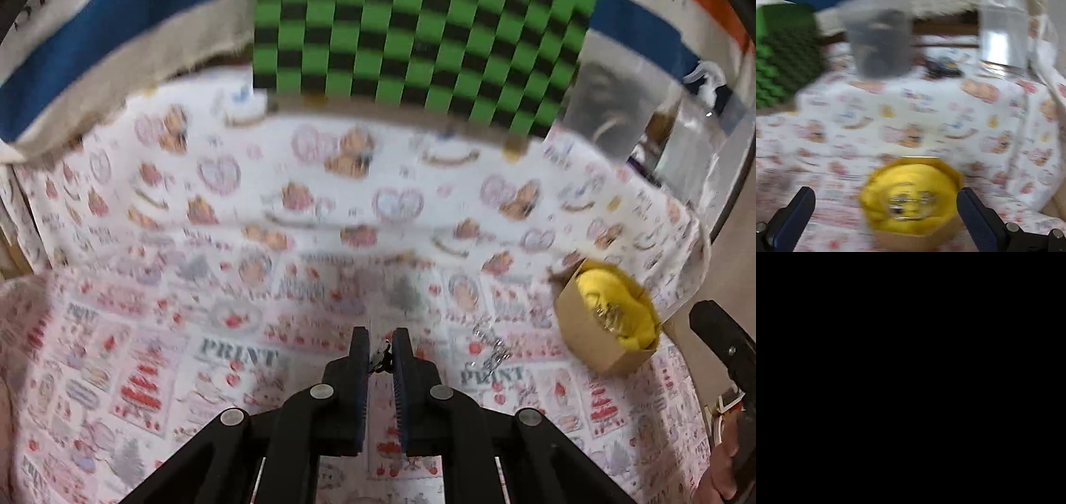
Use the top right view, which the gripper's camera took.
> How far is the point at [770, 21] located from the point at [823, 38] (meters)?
Roughly 0.130 meters
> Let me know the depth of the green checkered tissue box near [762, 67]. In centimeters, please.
Roughly 15.6 centimeters
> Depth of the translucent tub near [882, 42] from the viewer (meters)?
Roughly 0.193 meters
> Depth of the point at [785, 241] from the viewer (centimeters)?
Roughly 5.3 centimeters
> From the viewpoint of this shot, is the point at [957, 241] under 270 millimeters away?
Yes
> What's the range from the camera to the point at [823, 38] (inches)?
Roughly 10.5 inches
